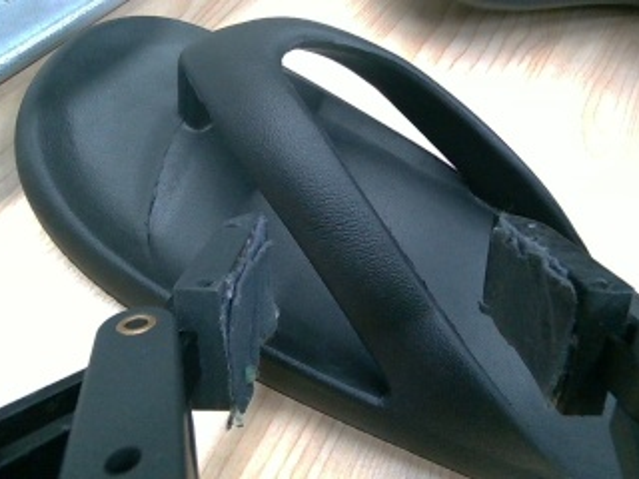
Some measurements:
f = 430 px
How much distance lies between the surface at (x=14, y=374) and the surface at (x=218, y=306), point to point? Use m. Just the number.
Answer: 0.105
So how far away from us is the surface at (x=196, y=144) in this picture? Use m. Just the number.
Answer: 0.163
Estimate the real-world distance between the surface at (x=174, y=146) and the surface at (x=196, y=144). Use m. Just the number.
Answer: 0.008
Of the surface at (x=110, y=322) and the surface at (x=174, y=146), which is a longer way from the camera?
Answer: surface at (x=174, y=146)
